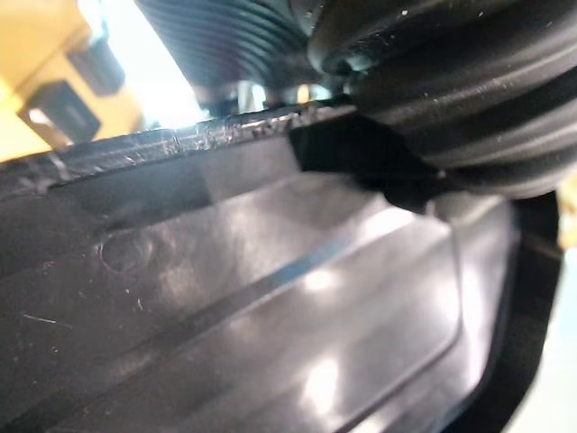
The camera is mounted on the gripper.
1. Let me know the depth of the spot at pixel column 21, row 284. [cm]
The spot at pixel column 21, row 284 sits about 6.3 cm away.
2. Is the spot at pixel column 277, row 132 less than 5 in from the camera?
Yep
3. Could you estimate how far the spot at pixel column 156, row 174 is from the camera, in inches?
Looks like 2.8 in.
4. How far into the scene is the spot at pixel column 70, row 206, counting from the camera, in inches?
Looks like 2.5 in.
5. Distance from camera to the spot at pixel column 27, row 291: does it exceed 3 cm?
Yep
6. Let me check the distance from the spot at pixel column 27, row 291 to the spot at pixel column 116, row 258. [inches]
Looks like 0.8 in.
